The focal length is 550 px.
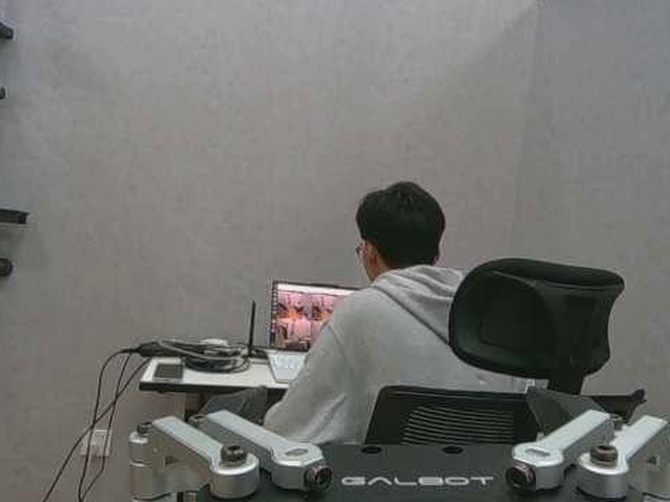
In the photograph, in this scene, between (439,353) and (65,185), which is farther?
(65,185)

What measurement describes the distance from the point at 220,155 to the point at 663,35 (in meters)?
1.377

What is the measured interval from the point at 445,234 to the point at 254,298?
2.414ft

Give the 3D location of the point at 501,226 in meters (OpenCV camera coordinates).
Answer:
(0.649, -0.096, 2.110)

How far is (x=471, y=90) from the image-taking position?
207.2 cm

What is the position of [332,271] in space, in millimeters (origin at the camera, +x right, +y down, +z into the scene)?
(-6, 74, 1987)

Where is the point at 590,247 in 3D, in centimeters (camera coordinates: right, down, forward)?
(78.4, -1.1, 164.0)

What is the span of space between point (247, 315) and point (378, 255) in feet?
2.861

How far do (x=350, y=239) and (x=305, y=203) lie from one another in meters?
0.202

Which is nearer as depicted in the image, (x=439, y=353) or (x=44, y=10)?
(x=439, y=353)

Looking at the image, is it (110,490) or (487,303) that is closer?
(487,303)

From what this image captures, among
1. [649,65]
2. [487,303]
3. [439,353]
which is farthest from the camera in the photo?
[649,65]

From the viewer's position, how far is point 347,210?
1987mm

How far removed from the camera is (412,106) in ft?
6.655

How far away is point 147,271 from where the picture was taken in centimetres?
186.7

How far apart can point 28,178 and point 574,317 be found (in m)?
1.712

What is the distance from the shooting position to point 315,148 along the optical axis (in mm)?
1963

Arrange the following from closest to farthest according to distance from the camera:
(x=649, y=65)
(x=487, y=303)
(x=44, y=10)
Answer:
(x=487, y=303) → (x=649, y=65) → (x=44, y=10)

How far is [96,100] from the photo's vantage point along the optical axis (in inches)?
71.85

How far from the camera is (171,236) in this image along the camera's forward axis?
1879 mm

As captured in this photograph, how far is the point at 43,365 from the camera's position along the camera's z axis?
5.943ft

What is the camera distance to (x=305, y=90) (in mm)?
1952

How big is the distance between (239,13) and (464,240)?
1.130 metres
